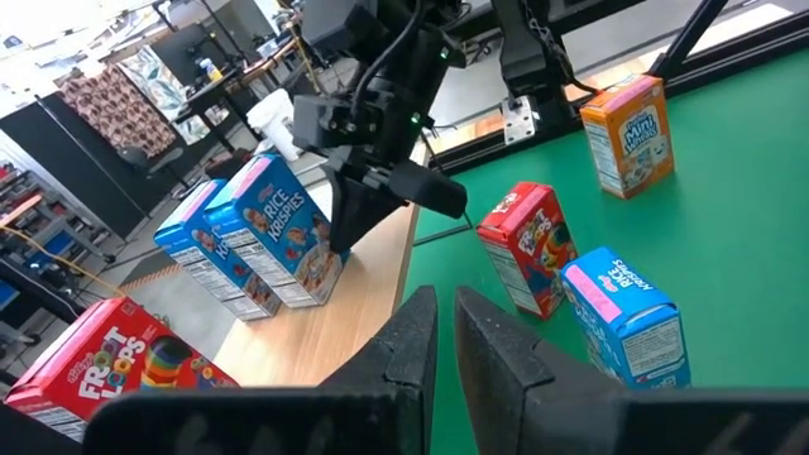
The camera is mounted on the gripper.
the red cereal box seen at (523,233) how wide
Roughly 80 mm
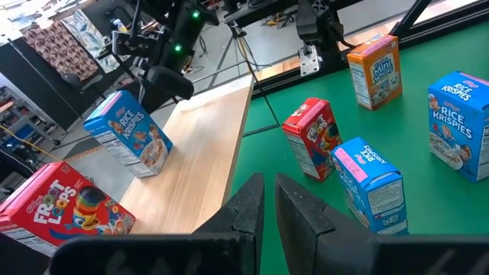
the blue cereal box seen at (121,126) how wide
Roughly 79 mm
